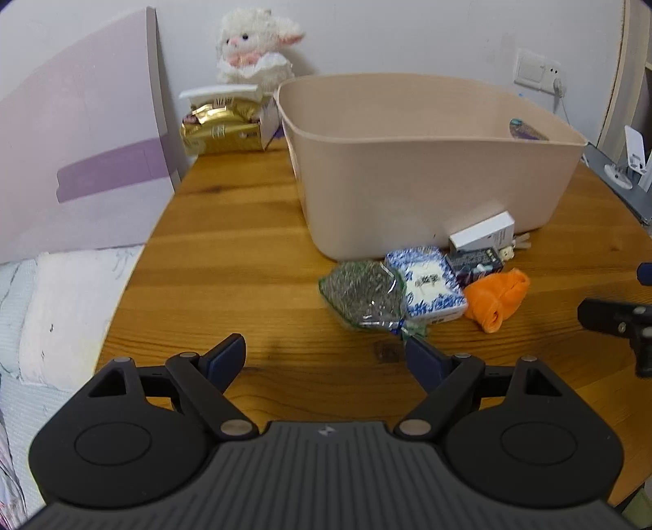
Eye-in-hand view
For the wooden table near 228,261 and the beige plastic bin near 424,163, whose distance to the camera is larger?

The wooden table

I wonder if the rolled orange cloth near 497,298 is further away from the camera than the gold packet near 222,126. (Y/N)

N

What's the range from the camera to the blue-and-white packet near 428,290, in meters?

0.213 m

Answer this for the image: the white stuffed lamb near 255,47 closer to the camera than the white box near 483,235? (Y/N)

N

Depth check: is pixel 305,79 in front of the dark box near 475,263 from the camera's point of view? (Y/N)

N

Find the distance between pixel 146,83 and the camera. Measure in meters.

0.439 m

